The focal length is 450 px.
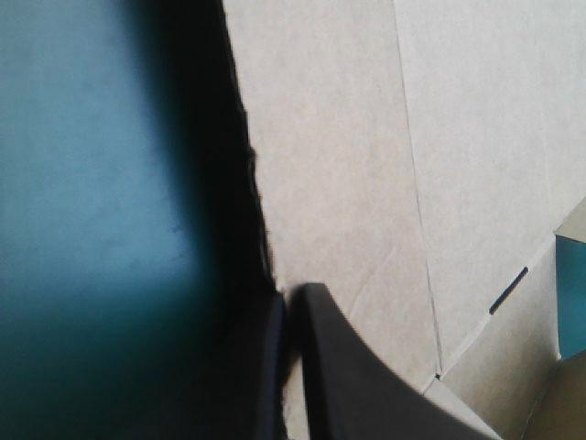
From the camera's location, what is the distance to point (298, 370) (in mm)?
115

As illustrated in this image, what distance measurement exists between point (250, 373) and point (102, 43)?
7.0cm

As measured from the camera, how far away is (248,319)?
95 mm

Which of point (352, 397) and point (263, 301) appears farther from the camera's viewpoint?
point (263, 301)

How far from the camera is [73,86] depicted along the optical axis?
0.09 meters

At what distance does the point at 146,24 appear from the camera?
9.8 cm

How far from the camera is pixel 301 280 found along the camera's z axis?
0.393 feet

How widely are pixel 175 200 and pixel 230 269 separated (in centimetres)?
2.4

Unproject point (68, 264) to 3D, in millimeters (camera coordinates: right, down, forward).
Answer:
(-43, 13, 89)

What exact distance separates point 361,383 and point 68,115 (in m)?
0.07

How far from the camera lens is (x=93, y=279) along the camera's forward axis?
0.09 metres

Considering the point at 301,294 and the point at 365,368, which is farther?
the point at 301,294

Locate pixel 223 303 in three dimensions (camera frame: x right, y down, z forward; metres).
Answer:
(-0.017, 0.027, 0.116)

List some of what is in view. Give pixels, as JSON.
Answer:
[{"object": "box", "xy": [367, 138]}]

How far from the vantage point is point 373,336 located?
0.15 meters

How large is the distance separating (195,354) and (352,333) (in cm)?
4.3

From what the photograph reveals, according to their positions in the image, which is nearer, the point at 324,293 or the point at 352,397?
the point at 352,397

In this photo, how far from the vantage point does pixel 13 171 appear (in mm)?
82
